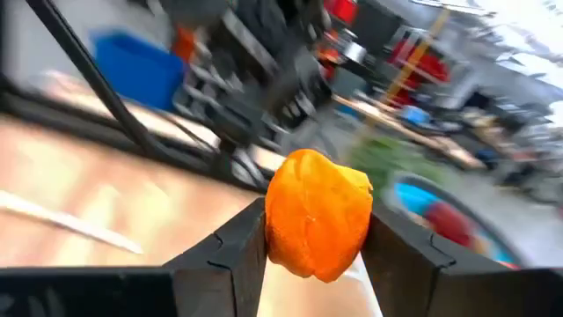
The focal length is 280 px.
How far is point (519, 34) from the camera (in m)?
3.95
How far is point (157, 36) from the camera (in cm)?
227.4
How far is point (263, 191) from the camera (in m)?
0.57
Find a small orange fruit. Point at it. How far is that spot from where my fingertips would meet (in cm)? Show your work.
Where the fingertips would meet: at (310, 208), depth ≈ 10.9 cm
Small orange fruit: at (319, 199), depth ≈ 8.6 cm
Ahead = object depth − fingertip depth = 8.6 − 10.9 = -2.3 cm
Right of the fingertips ≈ 0.1 cm
Down from the fingertips ≈ -0.7 cm
Distance = √(ahead² + right² + down²) = √((-2.3)² + 0.1² + (-0.7)²) = 2.4 cm
